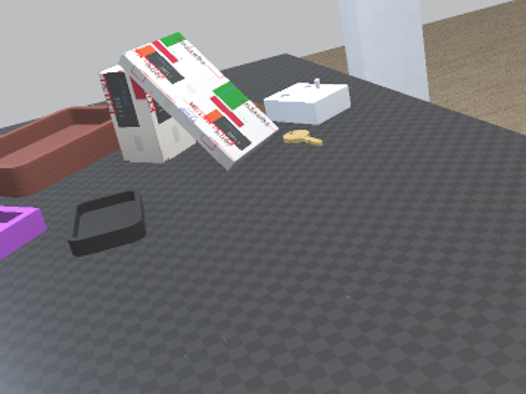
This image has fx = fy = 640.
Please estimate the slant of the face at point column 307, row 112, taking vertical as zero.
0 deg
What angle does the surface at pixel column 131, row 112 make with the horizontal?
90 deg
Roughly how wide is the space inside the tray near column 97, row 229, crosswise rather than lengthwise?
1.7 inches
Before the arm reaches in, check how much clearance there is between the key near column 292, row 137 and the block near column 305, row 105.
0.9 inches
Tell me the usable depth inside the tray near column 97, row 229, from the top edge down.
0.3 inches
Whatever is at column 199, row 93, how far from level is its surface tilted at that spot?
48 deg
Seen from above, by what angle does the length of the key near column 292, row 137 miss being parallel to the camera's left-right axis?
41 deg
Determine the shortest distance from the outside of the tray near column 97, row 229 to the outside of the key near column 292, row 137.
5.4 inches
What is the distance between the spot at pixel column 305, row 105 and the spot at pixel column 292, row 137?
1.9 inches
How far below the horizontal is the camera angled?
23 deg
